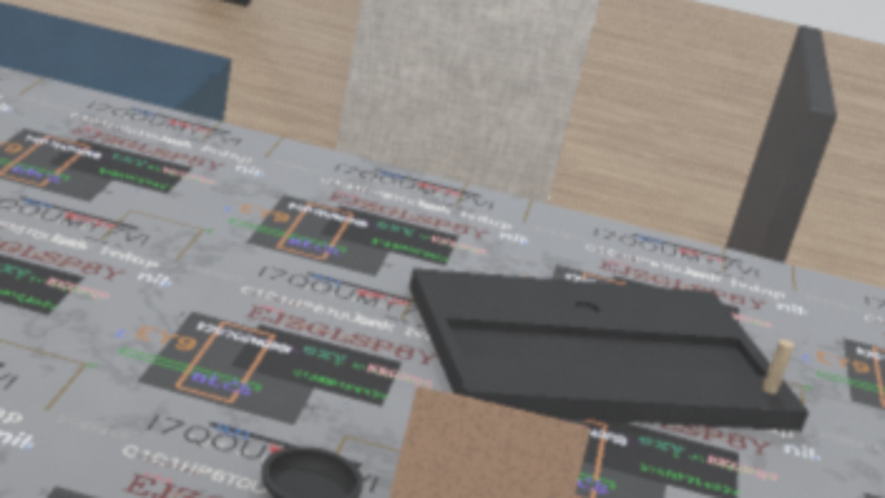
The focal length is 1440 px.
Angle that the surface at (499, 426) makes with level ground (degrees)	58
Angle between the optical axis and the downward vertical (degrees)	66
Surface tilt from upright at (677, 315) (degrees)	90
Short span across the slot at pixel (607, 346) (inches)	1.8
